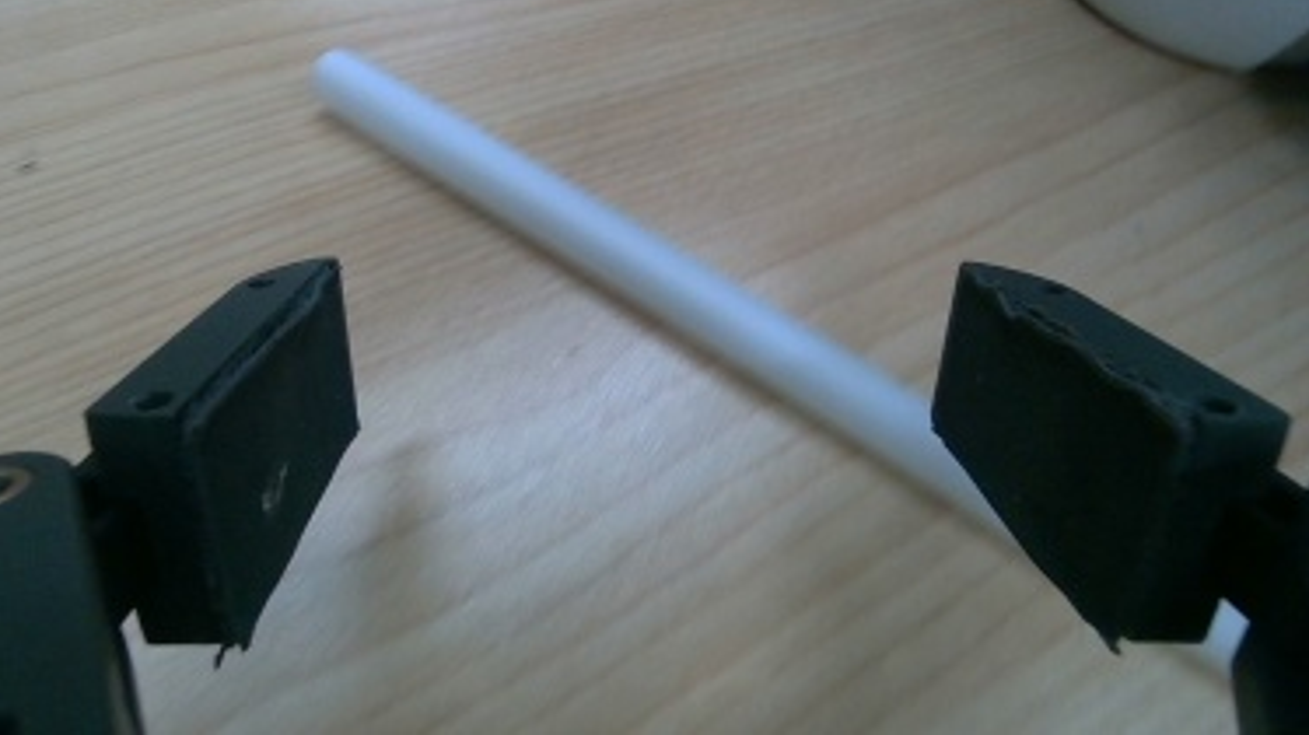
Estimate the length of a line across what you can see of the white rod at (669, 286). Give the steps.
True span ≈ 1.3 cm
Opposite edges: (651, 317), (688, 258)
Span in pixels = sqrt((688 - 651)^2 + (317 - 258)^2) = 70 px
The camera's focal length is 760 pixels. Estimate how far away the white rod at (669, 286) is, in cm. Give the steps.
Depth = focal length * true span / span in pixels = 760 * 1.3 / 70 = 14.1 cm
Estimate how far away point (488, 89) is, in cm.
16.1
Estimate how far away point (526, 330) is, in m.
0.137
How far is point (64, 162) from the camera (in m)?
0.146
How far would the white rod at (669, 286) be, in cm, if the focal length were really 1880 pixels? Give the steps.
Depth = focal length * true span / span in pixels = 1880 * 1.3 / 70 = 34.9 cm
